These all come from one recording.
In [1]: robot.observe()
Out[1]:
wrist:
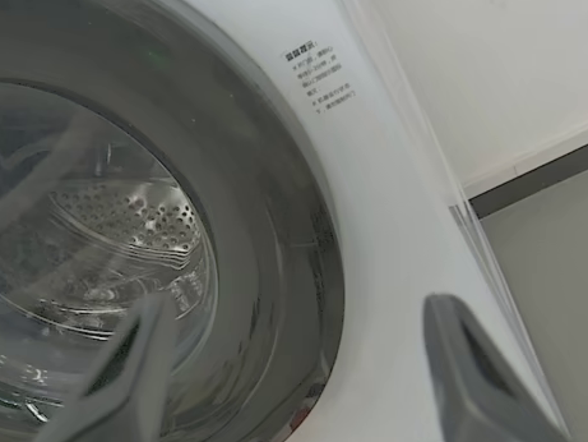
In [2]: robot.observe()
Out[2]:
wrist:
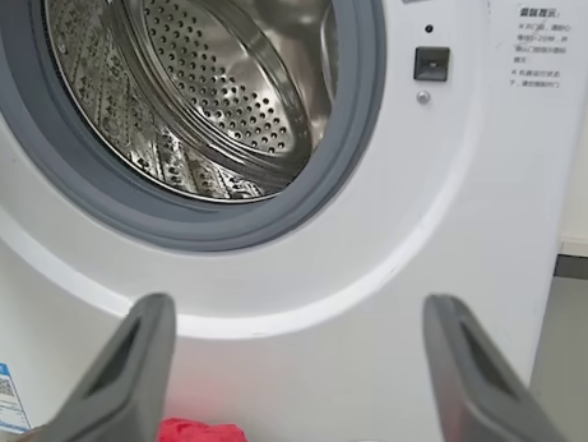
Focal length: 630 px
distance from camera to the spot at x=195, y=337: 57.8cm
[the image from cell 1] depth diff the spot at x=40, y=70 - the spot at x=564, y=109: -63.0cm
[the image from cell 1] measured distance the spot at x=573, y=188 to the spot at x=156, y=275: 79.2cm
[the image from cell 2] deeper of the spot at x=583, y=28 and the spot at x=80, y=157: the spot at x=80, y=157
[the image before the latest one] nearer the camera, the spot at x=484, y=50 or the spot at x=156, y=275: the spot at x=156, y=275
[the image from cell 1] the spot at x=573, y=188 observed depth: 106.8cm
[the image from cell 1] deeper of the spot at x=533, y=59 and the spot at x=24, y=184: the spot at x=533, y=59
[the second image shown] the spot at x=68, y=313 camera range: 61.8cm
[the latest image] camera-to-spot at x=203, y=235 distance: 54.9cm
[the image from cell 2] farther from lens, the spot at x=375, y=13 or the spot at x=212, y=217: the spot at x=212, y=217
